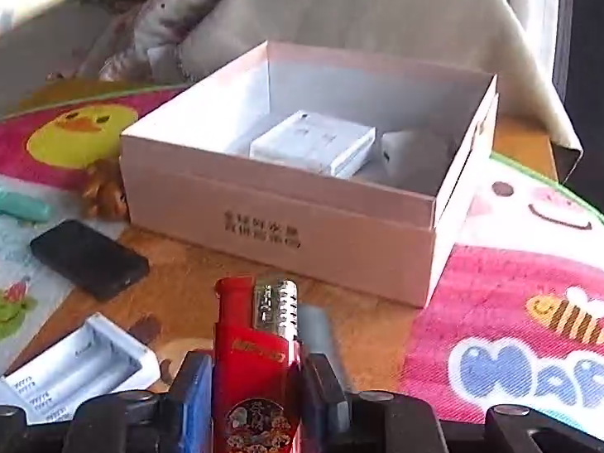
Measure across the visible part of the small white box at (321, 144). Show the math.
Actual size ~ 7.8 cm
Opposite edges: (265, 131), (368, 156)
Size in pixels = sqrt((368 - 265)**2 + (156 - 131)**2) = 106 px
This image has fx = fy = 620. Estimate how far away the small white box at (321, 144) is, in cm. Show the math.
Distance = focal length * actual size / size in pixels = 620 * 7.8 / 106 = 45.6 cm
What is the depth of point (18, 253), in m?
0.387
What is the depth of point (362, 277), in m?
0.330
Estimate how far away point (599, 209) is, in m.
1.102
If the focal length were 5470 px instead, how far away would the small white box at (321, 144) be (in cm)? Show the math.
Distance = focal length * actual size / size in pixels = 5470 * 7.8 / 106 = 402.5 cm
